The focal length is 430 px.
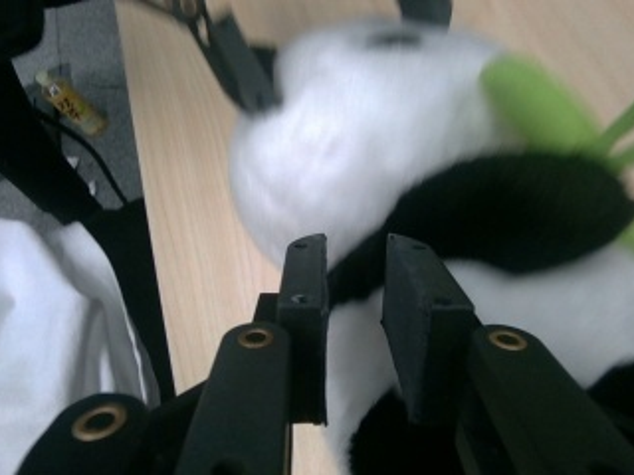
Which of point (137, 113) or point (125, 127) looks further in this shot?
point (125, 127)

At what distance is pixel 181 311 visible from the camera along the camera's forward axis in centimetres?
24.4

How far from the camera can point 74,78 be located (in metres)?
1.293

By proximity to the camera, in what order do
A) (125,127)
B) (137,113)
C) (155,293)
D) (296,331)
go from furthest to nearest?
(125,127) > (155,293) > (137,113) > (296,331)

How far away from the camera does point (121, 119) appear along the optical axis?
1.200m

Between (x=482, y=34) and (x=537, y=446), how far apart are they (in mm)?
288

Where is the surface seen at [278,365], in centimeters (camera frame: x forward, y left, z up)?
(6.3, 0.6, -1.9)

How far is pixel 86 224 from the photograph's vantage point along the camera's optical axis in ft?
1.257

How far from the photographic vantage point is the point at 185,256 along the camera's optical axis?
25.7 centimetres

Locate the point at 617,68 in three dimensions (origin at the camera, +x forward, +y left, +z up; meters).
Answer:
(0.251, -0.175, 0.099)

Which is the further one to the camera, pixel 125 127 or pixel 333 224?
pixel 125 127

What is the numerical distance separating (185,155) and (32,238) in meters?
0.154

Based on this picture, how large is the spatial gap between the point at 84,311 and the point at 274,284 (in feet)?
0.506

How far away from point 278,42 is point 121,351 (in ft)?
0.833

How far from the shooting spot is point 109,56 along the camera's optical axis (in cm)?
130.2

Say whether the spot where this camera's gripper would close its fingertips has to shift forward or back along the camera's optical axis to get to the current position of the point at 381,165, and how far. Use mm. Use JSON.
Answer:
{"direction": "forward", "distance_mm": 24}

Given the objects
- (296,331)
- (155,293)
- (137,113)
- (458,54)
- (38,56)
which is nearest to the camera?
(296,331)

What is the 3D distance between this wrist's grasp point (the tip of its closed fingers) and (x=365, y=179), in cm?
3.6

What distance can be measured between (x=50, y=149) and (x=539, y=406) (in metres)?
0.519

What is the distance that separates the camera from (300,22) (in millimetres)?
310

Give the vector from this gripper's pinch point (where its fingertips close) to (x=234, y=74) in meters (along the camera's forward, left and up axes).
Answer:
(0.029, 0.035, 0.061)

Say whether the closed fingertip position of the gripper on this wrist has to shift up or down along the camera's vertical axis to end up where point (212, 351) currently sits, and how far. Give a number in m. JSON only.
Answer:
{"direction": "down", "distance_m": 0.055}

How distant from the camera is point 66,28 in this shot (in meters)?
1.386

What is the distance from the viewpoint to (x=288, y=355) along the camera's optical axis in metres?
0.065

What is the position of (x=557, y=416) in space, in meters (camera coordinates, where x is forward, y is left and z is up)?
(0.053, -0.030, -0.022)

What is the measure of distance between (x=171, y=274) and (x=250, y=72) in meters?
0.150

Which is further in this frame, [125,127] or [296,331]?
[125,127]
